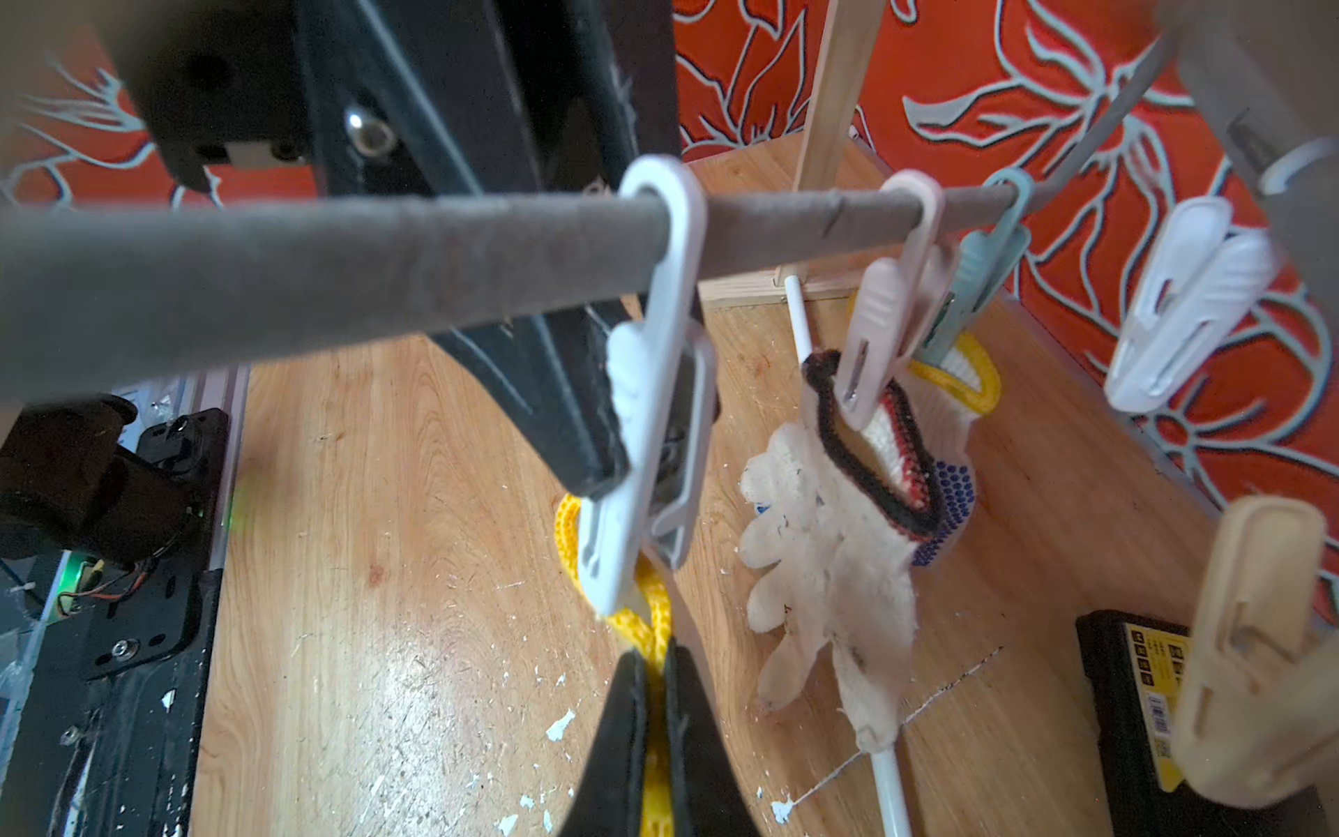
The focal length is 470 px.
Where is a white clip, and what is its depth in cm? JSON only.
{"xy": [648, 347], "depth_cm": 6.4}
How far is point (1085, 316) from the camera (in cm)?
40.8
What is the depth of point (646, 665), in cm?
8.8
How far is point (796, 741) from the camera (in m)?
0.288
